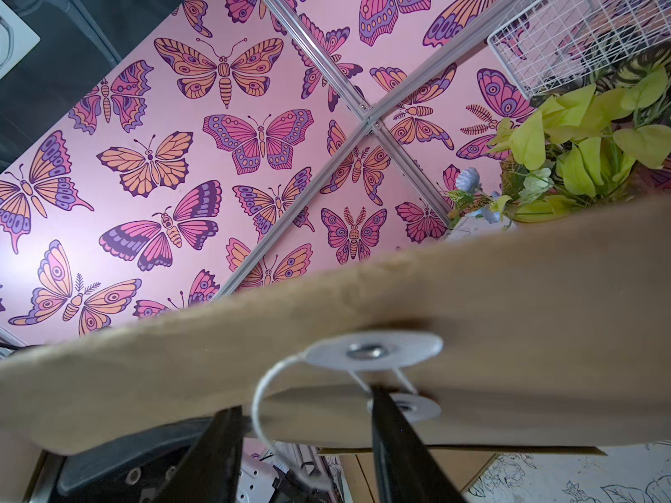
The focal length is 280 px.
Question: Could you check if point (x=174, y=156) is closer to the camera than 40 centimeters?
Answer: no

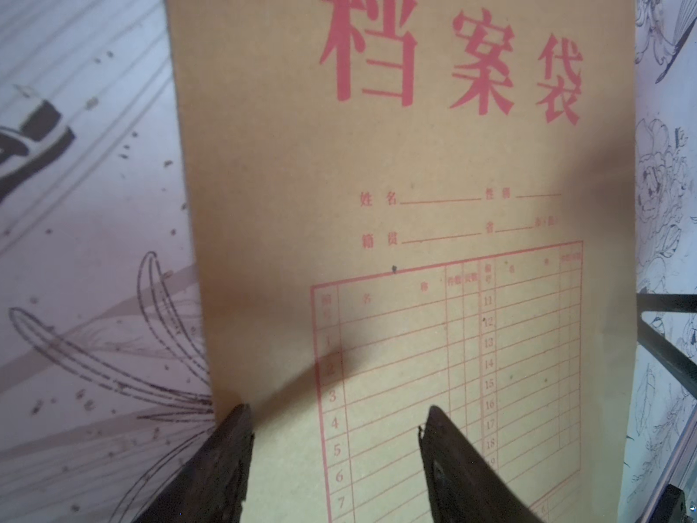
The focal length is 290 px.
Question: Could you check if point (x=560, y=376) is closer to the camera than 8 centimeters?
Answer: no

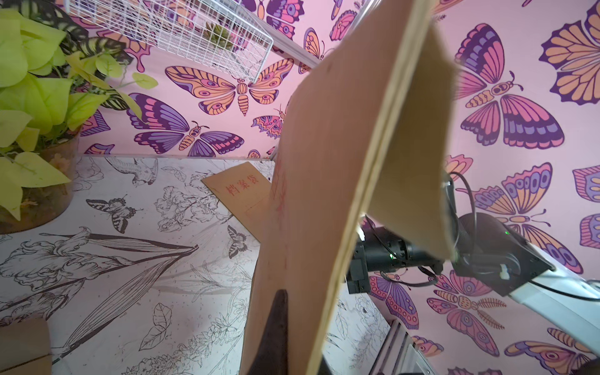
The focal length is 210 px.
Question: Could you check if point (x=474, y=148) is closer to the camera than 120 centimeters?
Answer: yes

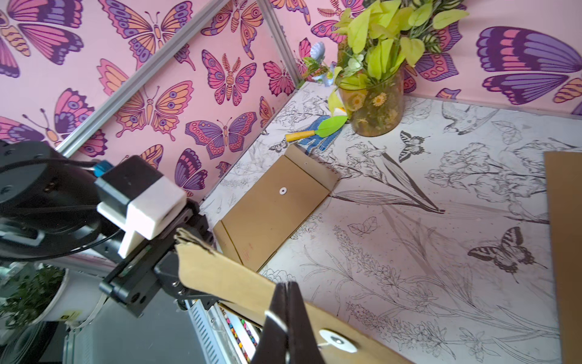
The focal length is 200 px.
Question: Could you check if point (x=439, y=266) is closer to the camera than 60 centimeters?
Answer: yes

